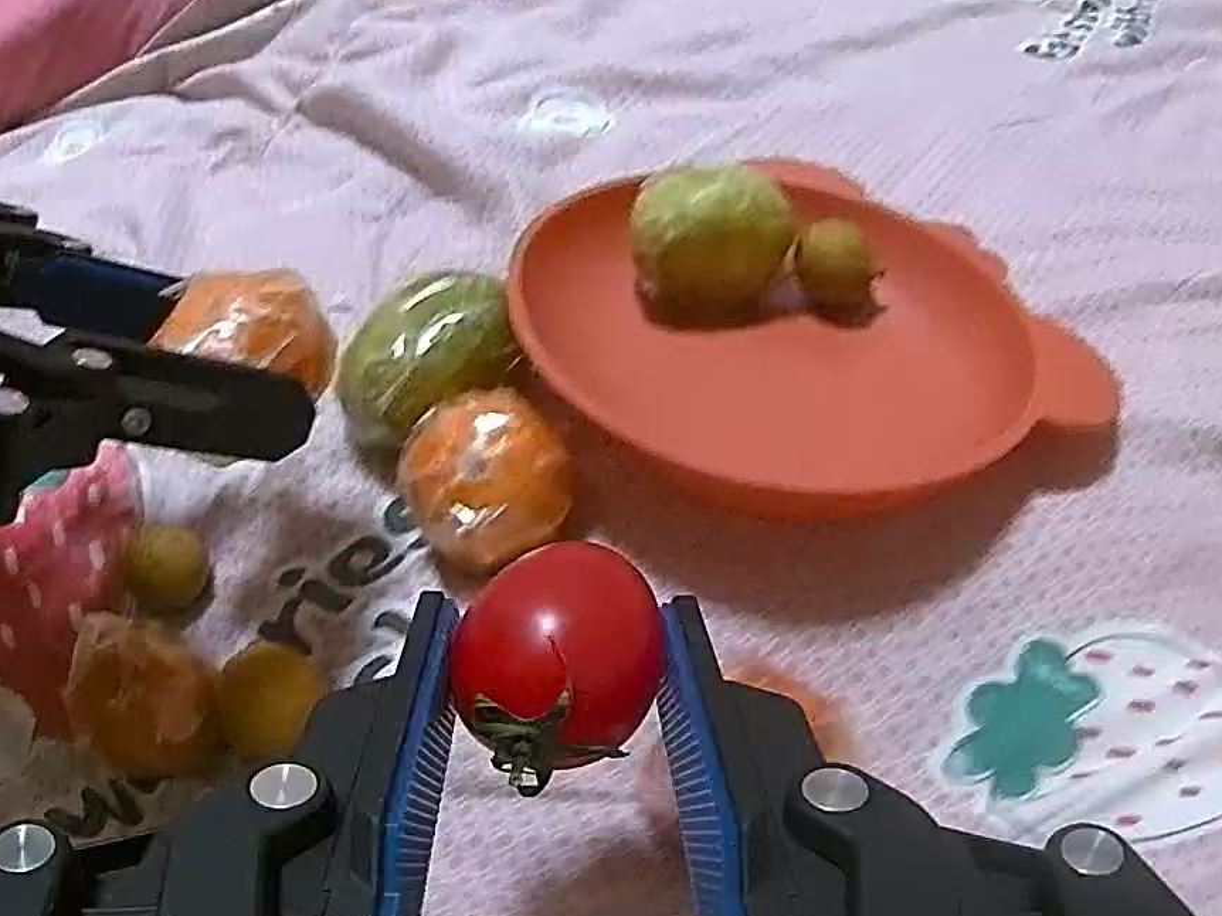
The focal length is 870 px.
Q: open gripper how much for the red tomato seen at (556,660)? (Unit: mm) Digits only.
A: 29
